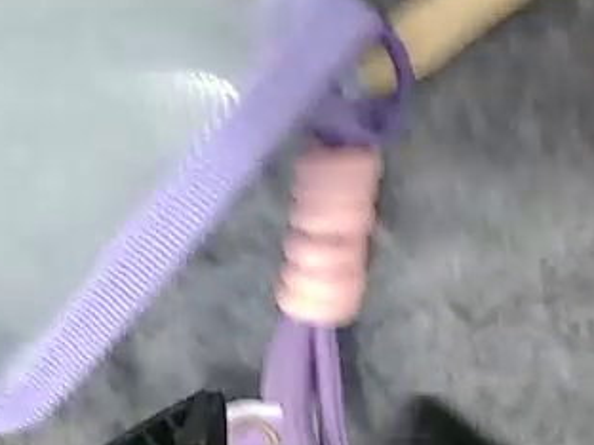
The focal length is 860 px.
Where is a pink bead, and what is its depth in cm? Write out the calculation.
Location: (332, 234)
Endpoints: (314, 323), (343, 149)
Size in pixels = √((343 - 314)² + (323 - 149)²) = 176 px
True size ≈ 3.5 cm
Depth = focal length · true size / size in pixels = 860 · 3.5 / 176 = 17.1 cm
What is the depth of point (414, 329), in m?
0.178
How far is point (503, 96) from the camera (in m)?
0.166
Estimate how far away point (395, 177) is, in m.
0.172
